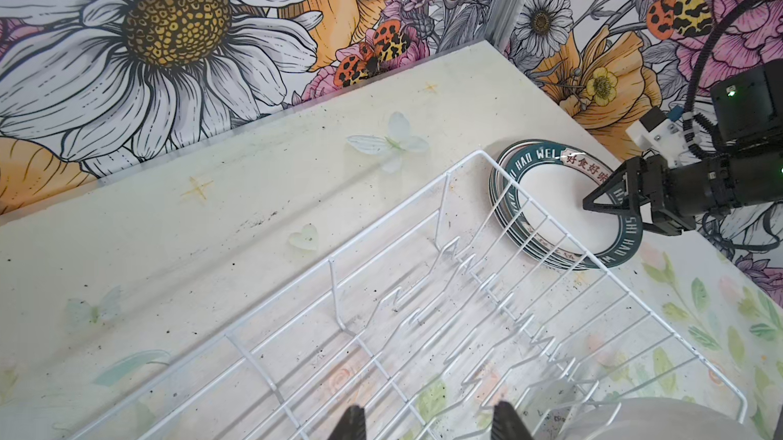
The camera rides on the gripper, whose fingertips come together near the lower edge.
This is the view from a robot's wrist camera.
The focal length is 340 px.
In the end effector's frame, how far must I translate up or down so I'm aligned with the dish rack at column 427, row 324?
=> down 17.6 cm
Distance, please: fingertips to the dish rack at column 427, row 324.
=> 29.8 cm
